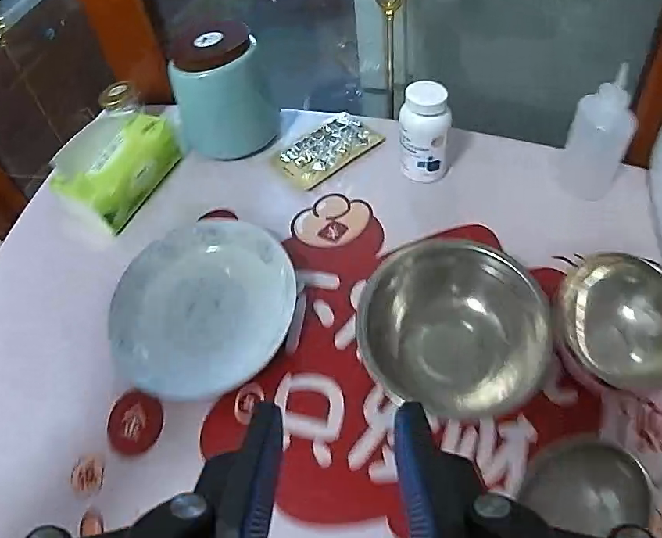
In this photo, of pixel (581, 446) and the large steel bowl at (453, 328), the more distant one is the large steel bowl at (453, 328).
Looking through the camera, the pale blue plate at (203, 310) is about 16.8in away.
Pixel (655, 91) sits 16.1in from the camera.
